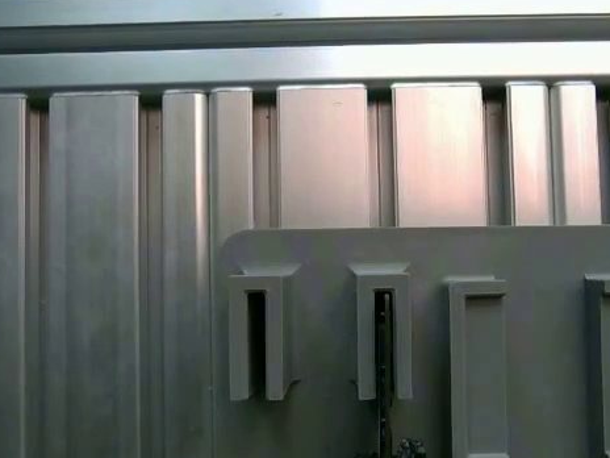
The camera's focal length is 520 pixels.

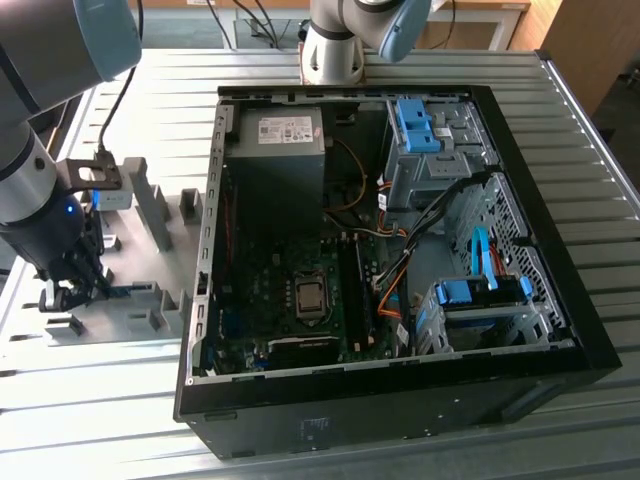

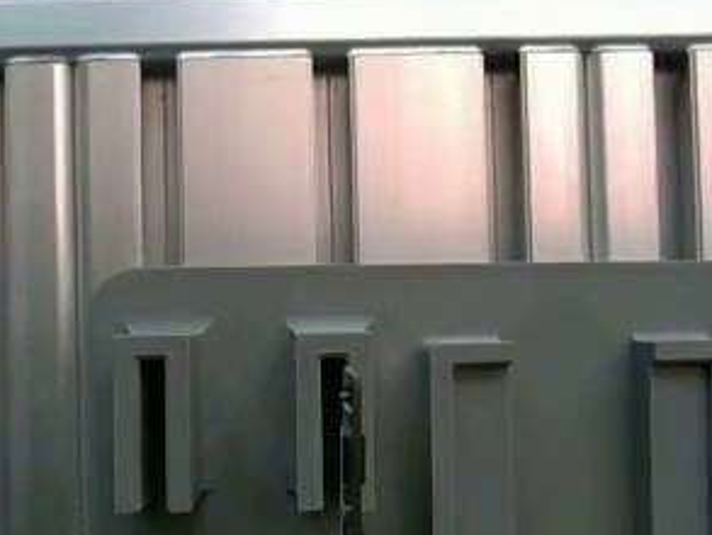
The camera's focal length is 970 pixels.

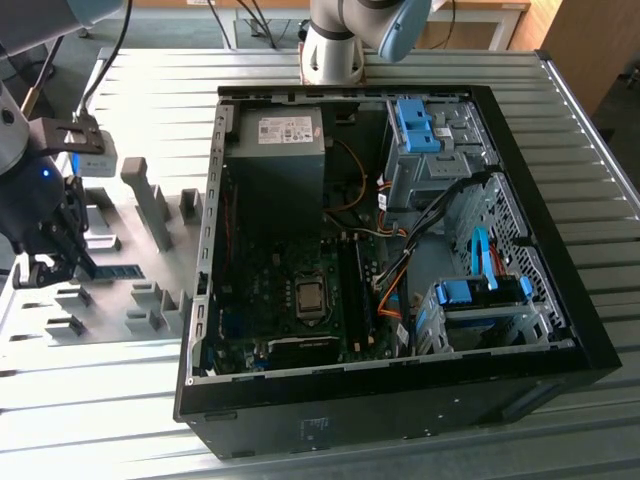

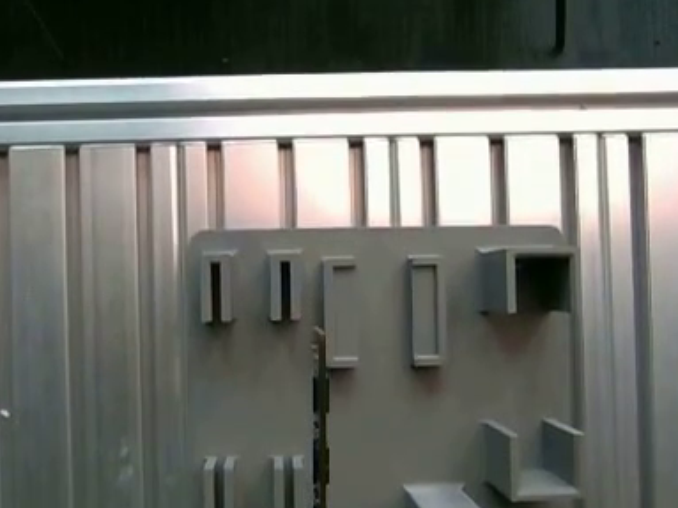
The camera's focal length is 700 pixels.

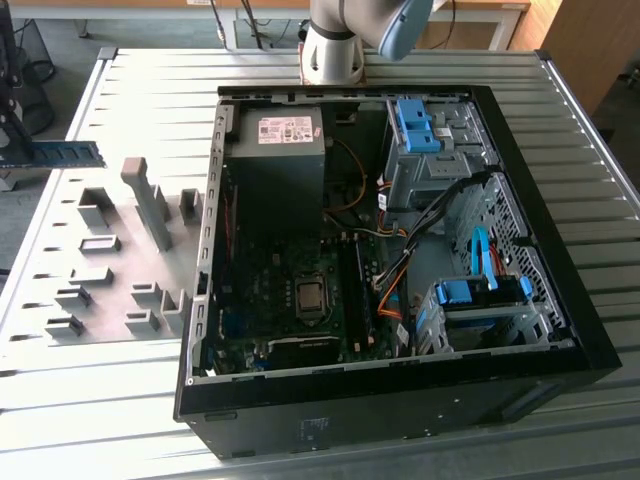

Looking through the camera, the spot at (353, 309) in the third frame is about 213 millimeters away.
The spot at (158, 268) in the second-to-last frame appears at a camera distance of 380 millimeters.
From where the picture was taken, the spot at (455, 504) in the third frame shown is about 204 millimeters away.
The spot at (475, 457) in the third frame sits 206 millimeters from the camera.
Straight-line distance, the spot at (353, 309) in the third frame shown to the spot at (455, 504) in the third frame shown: 47 millimeters.
